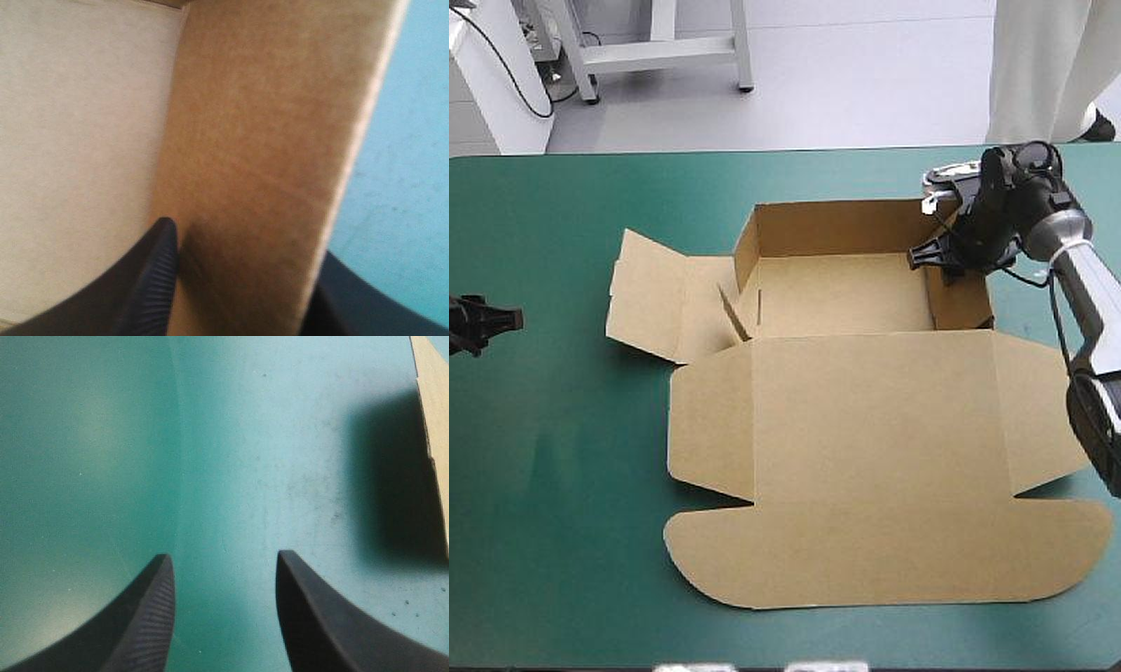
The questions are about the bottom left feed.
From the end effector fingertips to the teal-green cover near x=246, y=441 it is 7.9in.
